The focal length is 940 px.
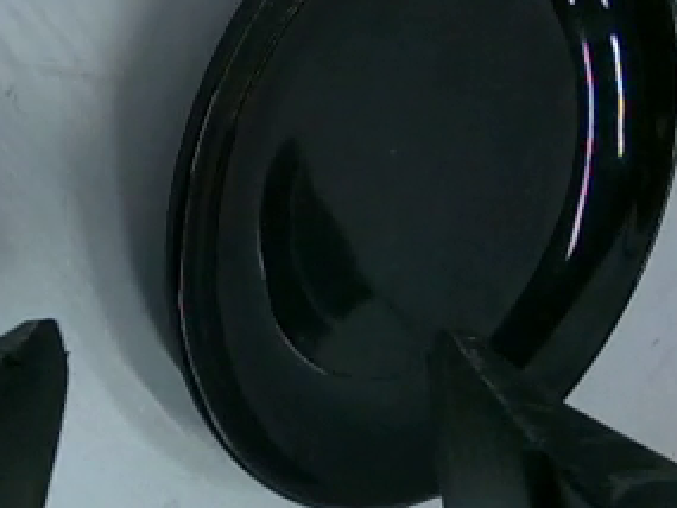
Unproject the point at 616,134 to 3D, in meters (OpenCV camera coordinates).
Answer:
(0.071, -0.031, 0.243)

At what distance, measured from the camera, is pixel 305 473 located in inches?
8.26

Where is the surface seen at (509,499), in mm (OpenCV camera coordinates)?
(18, 26, 100)

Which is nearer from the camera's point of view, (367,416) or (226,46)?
(226,46)

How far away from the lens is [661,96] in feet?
0.783

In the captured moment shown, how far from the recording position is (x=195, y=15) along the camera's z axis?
0.168 metres

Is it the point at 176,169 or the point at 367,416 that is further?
the point at 367,416

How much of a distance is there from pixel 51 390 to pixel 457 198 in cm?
11.7

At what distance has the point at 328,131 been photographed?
0.630 ft

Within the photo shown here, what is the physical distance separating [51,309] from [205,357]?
31 mm

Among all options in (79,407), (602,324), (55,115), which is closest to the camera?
(55,115)

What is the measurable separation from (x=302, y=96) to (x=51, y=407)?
3.06 inches

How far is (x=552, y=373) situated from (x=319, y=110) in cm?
10.9

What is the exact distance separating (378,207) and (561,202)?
6.2 cm

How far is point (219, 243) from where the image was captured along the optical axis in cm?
17.6

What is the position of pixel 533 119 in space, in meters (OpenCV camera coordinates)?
(0.048, -0.033, 0.232)

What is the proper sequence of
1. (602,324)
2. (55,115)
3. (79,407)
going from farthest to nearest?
(602,324) → (79,407) → (55,115)

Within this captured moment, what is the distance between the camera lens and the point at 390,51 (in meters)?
0.195

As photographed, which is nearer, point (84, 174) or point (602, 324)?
point (84, 174)

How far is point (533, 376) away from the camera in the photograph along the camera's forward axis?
254 mm

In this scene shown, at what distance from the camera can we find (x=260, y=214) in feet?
0.608

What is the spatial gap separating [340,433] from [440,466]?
7.8 cm

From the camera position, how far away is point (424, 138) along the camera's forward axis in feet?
0.699
